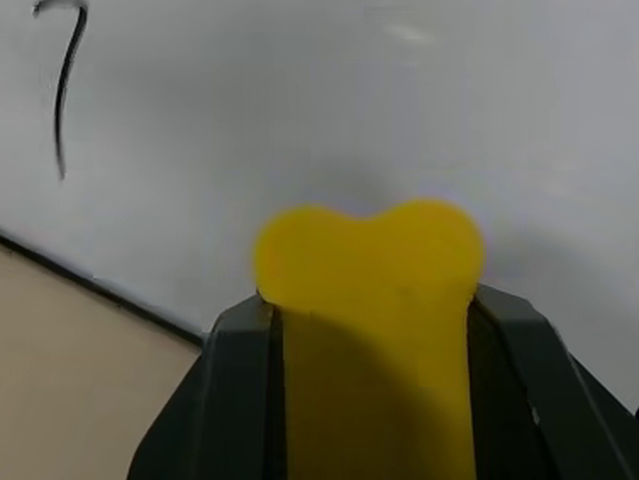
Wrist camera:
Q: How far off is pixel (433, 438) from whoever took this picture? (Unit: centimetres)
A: 8.7 cm
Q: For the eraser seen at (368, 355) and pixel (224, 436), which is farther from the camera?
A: the eraser seen at (368, 355)
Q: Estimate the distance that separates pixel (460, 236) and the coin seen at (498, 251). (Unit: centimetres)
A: I can't answer that: there isn't a coin in the photo.
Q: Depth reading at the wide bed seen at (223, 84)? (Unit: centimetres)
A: I'd need a view that shows the wide bed, and this one doesn't.
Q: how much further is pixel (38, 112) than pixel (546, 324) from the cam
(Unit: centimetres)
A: 9.9 cm
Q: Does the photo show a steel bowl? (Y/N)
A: N
